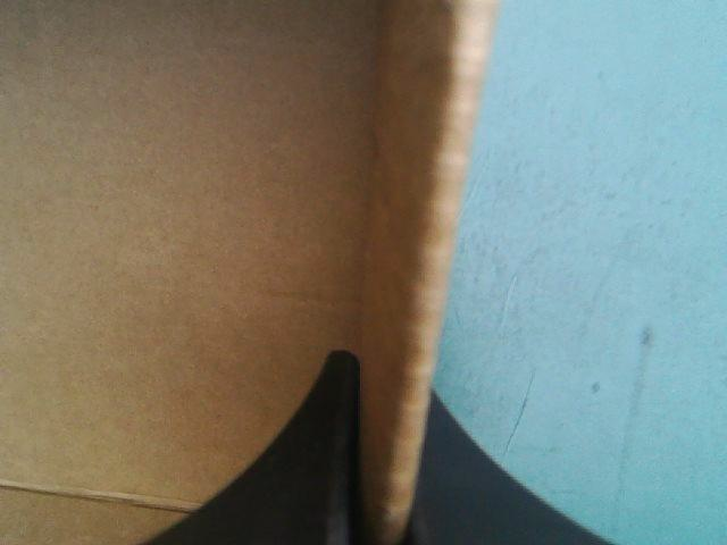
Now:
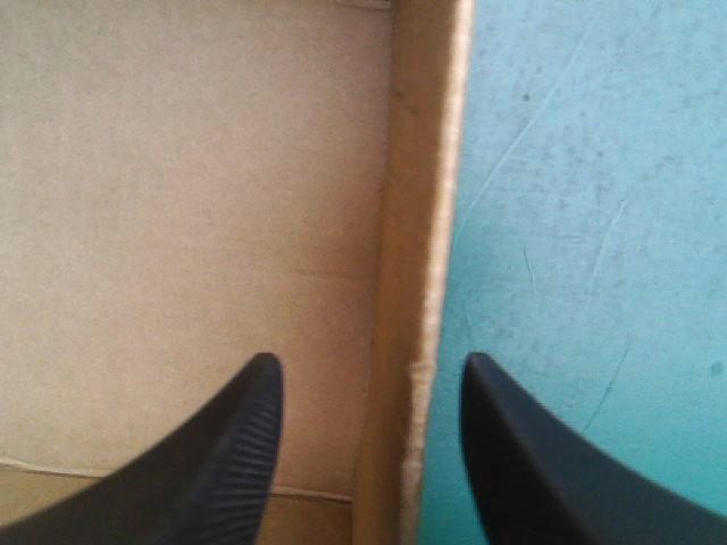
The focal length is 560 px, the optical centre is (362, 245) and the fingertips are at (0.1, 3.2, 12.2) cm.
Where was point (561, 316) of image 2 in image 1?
[485, 353]
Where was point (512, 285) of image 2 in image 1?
[450, 333]
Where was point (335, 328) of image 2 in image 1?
[315, 355]
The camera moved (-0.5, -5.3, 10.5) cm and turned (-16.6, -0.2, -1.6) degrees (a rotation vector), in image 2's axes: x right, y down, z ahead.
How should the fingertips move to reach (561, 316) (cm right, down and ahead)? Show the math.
In image 1: (485, 353)
Lens distortion: small
With the camera's turn undone = (485, 353) rotated by (16.6, 0.2, 1.6) degrees = (485, 193)
Parallax in y = 193 - 316 = -123 px
Pixels from centre = 193 - 245 = -52 px
Depth = (focal length * move down - pixels from centre * move ahead) / parallax = (560 * (-5.3) - (-52) * 10.5) / (-123) = (-2968 - (-546)) / (-123) = -2422 / (-123) = 19.7 cm
Right of the camera = (x - centre x) * depth / focal length = (561 - 362) * 19.7 / 560 = 7.0 cm
Down from the camera = (y - centre y) * depth / focal length = (316 - 245) * 19.7 / 560 = 2.5 cm
From the fingertips = (right, down, depth) - fingertips = (7.0, 2.5, 19.7) - (0.1, 3.2, 12.2) = (6.9, -0.7, 7.5) cm
Is that point where the fingertips would close? no
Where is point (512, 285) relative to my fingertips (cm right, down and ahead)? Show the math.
In image 1: (450, 333)
Lens distortion: small
With the camera's turn undone = (450, 333) rotated by (16.6, 0.2, 1.6) degrees = (451, 172)
Parallax in y = 172 - 285 = -113 px
Pixels from centre = 172 - 245 = -73 px
Depth = (focal length * move down - pixels from centre * move ahead) / parallax = (560 * (-5.3) - (-73) * 10.5) / (-113) = (-2968 - (-766.5)) / (-113) = -2201.5 / (-113) = 19.5 cm
Right of the camera = (x - centre x) * depth / focal length = (512 - 362) * 19.5 / 560 = 5.2 cm
Down from the camera = (y - centre y) * depth / focal length = (285 - 245) * 19.5 / 560 = 1.4 cm
From the fingertips = (right, down, depth) - fingertips = (5.2, 1.4, 19.5) - (0.1, 3.2, 12.2) = (5.1, -1.8, 7.3) cm
Is that point where the fingertips would close? no
